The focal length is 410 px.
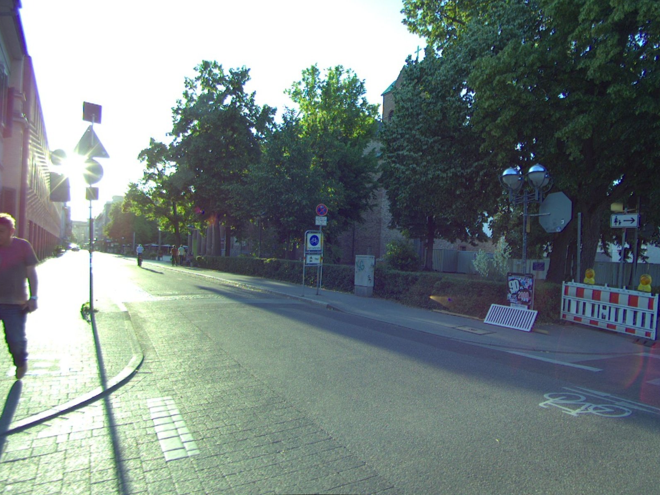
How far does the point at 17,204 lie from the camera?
17.4m

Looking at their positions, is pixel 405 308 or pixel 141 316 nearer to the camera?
pixel 141 316

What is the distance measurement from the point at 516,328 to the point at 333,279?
835 centimetres

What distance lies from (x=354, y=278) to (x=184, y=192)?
2274cm

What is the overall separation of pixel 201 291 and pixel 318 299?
3.85 m

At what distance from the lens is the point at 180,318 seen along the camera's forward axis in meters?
8.70

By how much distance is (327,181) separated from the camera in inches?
1434

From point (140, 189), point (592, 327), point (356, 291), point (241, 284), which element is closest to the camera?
point (592, 327)

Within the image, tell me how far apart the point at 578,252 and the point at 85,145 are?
14.7 m

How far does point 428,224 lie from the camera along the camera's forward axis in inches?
1568

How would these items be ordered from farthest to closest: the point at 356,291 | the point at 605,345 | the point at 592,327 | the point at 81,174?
1. the point at 356,291
2. the point at 592,327
3. the point at 81,174
4. the point at 605,345

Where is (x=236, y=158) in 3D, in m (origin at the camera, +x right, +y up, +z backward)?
(-7.14, 6.53, -30.98)

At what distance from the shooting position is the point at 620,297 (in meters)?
9.66

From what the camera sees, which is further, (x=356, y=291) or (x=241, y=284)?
(x=241, y=284)

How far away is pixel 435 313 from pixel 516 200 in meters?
4.47

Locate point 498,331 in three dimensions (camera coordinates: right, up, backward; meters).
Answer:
(3.72, -1.77, -9.02)

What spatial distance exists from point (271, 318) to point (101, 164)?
17.3 ft

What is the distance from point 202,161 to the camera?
103 ft

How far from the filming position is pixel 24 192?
60.7ft

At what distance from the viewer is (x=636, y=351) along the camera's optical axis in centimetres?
800

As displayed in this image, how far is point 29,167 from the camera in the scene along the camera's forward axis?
2019cm

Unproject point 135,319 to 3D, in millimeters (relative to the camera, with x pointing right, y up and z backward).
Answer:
(-4104, -1459, -8464)

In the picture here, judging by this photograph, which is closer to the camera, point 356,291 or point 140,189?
point 356,291
